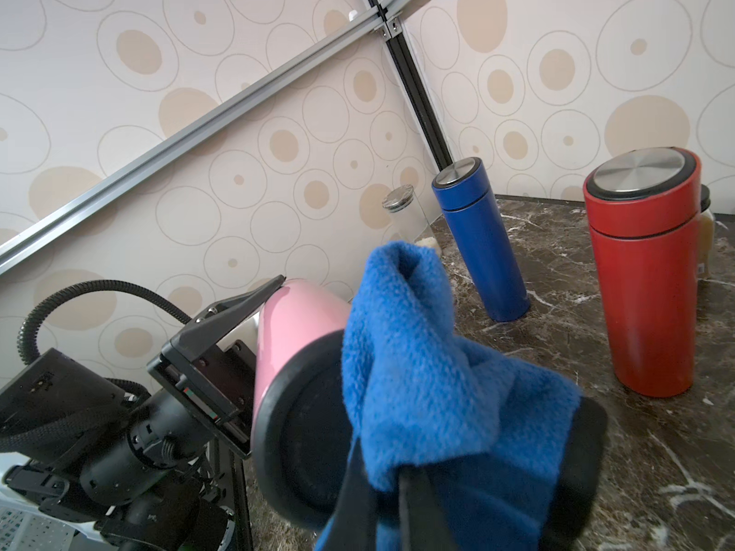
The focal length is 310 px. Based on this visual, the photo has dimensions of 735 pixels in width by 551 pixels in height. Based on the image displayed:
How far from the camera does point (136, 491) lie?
27.4cm

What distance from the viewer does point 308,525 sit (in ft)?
0.412

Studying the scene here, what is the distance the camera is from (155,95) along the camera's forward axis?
54.7 cm

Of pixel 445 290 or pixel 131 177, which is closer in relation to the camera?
pixel 445 290

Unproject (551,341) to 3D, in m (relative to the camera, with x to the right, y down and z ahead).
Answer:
(0.240, 0.080, 0.384)

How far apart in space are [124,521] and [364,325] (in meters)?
0.437

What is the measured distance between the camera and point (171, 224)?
60.1cm

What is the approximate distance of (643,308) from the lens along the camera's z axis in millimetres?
229

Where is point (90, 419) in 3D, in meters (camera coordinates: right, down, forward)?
(-0.207, 0.101, 0.249)

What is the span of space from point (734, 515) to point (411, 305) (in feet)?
1.094

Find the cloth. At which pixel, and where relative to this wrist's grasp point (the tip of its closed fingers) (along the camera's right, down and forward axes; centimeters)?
(425,373), offset (0.7, -2.8, -2.2)

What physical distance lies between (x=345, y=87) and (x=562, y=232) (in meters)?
0.520

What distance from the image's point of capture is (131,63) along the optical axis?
0.525 meters

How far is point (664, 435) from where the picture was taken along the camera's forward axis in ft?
0.864

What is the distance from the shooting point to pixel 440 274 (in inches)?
3.83

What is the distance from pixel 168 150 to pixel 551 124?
67.1 cm

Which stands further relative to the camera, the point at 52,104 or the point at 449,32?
the point at 449,32

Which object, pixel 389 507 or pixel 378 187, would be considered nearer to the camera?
pixel 389 507
